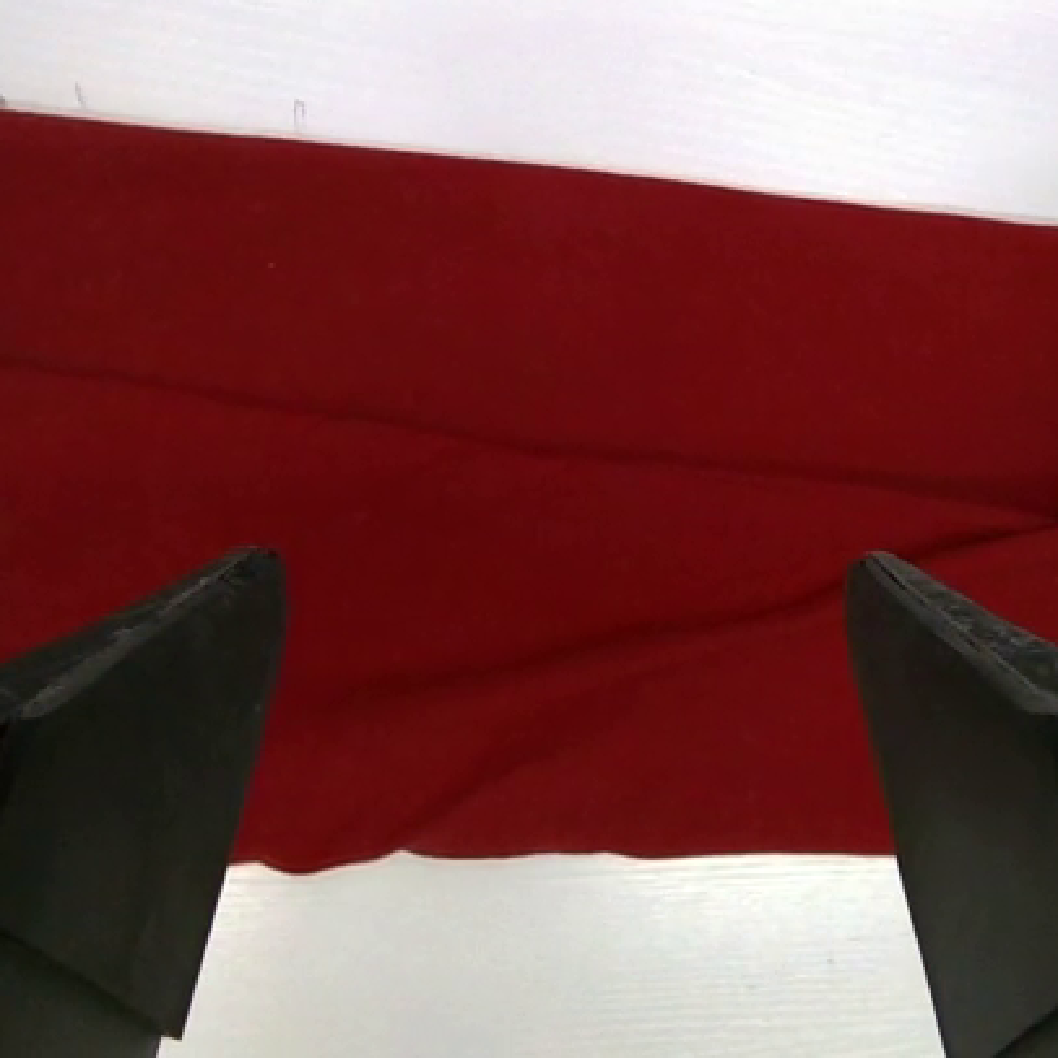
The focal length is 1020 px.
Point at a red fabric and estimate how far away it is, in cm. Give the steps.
Pixel: (565, 435)
Edges: (557, 848), (621, 180)
Apparent size = √((621 - 557)² + (848 - 180)²) = 671 px
True size ≈ 20.5 cm
Distance from the camera = focal length × true size / apparent size = 1020 × 20.5 / 671 = 31.2 cm
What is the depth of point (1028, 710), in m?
0.085
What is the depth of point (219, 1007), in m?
0.290
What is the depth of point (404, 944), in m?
0.303
